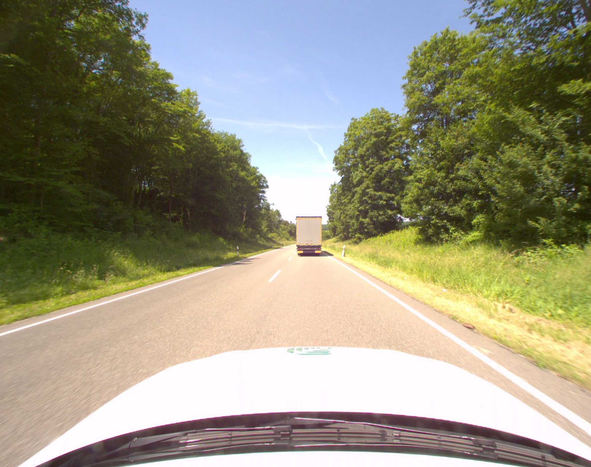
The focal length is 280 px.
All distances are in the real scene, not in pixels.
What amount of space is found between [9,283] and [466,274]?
14.0 metres

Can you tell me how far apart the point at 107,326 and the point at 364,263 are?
50.1ft

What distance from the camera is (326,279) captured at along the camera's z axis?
11222 mm

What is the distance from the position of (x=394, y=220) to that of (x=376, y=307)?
32.4m

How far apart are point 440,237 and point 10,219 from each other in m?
24.0

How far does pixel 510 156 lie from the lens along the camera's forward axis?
879 centimetres

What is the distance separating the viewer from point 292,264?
18.8 m

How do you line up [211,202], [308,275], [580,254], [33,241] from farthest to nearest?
[211,202] > [33,241] > [308,275] > [580,254]

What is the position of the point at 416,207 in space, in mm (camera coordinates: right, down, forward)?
(8519, -1804, 19485)

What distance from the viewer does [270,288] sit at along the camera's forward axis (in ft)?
29.5

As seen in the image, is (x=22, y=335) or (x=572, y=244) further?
(x=572, y=244)

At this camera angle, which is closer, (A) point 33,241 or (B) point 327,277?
(B) point 327,277

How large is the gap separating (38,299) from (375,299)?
9.56 m

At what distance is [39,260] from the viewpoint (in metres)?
11.9

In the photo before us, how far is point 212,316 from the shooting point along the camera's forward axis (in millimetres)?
5824

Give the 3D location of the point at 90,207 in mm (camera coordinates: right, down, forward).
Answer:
(-12875, -1631, 18303)

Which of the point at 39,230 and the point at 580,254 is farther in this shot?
the point at 39,230

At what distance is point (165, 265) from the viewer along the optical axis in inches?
608

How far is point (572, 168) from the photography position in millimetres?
8258

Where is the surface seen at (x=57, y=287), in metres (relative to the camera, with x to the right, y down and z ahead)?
(-7.52, 1.70, 9.20)

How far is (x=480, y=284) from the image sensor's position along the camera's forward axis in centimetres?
800

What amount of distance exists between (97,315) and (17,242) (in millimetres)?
12259

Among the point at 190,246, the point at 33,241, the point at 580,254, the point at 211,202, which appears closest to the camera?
the point at 580,254
